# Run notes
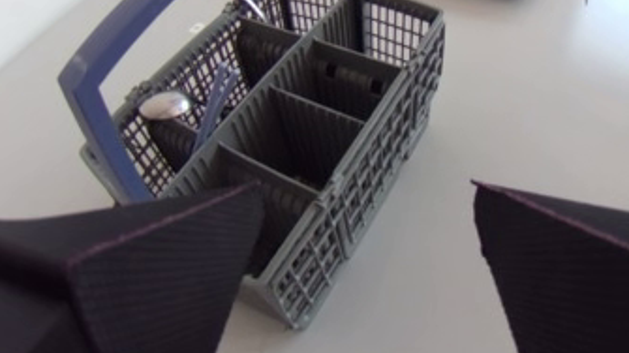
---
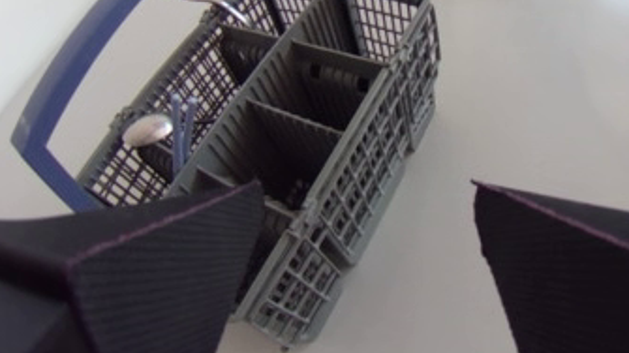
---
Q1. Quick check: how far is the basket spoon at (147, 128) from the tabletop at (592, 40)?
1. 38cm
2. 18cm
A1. 1.

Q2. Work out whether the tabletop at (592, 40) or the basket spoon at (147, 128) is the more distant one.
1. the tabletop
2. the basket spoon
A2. 1.

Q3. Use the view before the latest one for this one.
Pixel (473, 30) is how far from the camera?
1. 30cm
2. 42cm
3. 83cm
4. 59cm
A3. 2.

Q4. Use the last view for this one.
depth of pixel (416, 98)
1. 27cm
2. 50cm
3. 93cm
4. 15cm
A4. 1.

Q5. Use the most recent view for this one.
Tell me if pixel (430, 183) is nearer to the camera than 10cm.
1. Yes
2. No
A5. 2.

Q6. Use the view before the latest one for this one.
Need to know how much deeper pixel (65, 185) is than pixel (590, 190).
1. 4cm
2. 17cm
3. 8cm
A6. 3.

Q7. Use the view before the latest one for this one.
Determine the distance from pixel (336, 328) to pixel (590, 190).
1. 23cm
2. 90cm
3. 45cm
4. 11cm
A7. 1.

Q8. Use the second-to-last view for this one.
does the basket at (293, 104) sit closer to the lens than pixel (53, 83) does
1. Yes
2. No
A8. 1.

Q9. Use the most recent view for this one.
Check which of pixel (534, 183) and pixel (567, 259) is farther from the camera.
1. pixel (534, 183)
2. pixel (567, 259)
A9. 1.

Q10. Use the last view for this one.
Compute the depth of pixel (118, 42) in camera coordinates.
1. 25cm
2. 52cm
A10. 2.

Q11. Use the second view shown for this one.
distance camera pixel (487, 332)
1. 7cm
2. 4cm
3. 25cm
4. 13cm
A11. 3.

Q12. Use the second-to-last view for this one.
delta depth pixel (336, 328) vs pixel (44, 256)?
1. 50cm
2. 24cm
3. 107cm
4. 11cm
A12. 2.

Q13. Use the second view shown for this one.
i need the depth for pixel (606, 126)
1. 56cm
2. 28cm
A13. 2.

